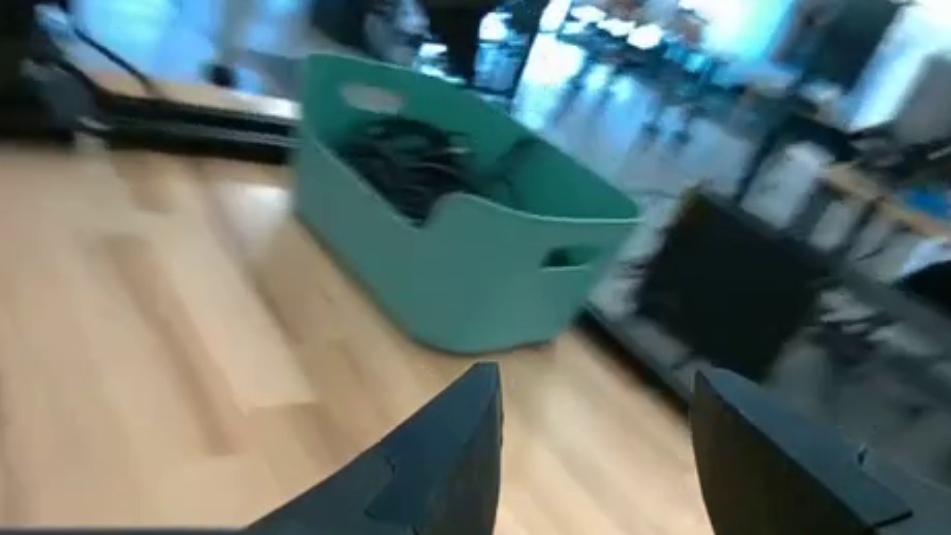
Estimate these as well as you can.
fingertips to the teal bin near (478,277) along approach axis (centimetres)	28.7
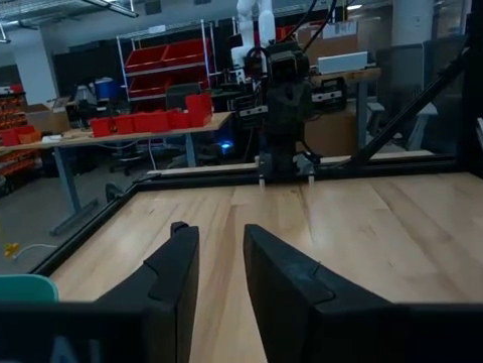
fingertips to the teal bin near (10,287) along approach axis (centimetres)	12.6
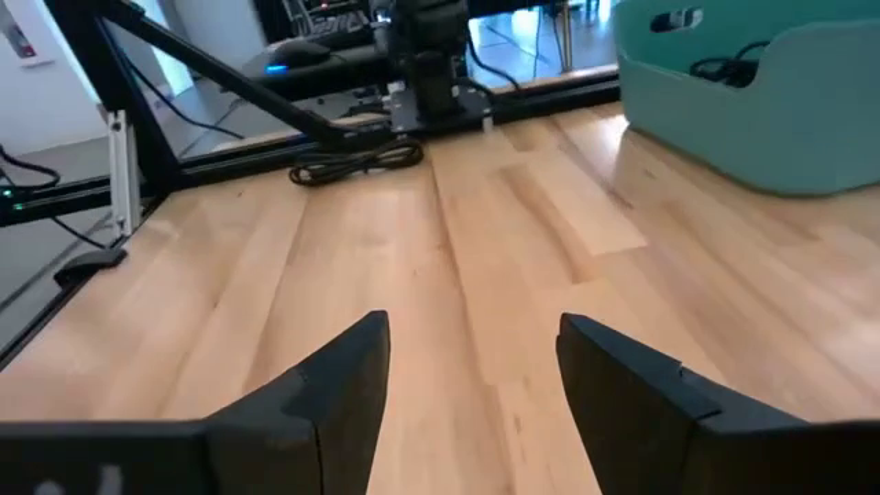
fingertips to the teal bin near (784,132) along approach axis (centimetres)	20.2
